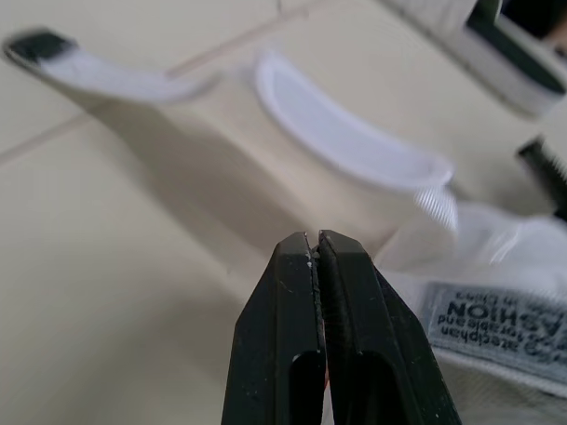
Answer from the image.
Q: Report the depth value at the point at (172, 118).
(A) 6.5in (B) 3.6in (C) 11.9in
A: (A) 6.5in
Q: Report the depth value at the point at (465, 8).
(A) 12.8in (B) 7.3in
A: (A) 12.8in
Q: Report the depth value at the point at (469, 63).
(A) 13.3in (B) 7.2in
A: (A) 13.3in
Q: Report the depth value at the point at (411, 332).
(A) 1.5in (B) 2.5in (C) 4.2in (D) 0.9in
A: (B) 2.5in
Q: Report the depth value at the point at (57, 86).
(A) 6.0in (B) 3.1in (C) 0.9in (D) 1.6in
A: (A) 6.0in
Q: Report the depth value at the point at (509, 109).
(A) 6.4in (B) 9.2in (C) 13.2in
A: (C) 13.2in
